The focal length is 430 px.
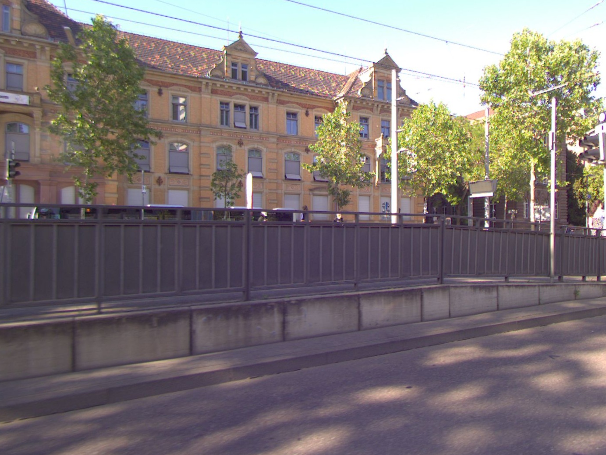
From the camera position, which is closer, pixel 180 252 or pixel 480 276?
pixel 180 252

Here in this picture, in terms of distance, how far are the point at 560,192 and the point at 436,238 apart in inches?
2543

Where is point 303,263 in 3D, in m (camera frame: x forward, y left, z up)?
(5.10, -0.02, -0.40)

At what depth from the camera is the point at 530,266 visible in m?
6.87

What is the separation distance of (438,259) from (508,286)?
54.9 inches

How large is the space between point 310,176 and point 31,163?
23.7 m

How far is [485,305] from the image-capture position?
6226 millimetres

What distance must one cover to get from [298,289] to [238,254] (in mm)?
926

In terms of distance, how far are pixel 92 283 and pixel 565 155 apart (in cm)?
7338

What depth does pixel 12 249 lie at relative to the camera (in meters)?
3.90

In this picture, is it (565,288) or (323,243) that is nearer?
(323,243)

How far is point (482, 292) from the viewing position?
6.19m

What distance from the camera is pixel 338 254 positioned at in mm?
5359

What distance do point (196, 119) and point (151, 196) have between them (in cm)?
774

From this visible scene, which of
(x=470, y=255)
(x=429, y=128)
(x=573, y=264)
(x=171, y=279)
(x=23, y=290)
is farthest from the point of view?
(x=429, y=128)

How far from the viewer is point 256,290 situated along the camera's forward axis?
515 cm

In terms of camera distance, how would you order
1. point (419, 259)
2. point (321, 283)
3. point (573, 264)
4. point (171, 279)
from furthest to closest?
1. point (573, 264)
2. point (419, 259)
3. point (321, 283)
4. point (171, 279)

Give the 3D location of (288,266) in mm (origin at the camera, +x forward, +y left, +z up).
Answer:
(5018, 154, -437)

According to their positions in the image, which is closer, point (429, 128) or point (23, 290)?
point (23, 290)

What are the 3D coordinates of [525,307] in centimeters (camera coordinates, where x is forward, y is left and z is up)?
(629, -335, -117)

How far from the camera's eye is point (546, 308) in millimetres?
6357

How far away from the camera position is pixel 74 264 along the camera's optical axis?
4082 mm

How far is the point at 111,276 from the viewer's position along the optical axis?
4.19 metres
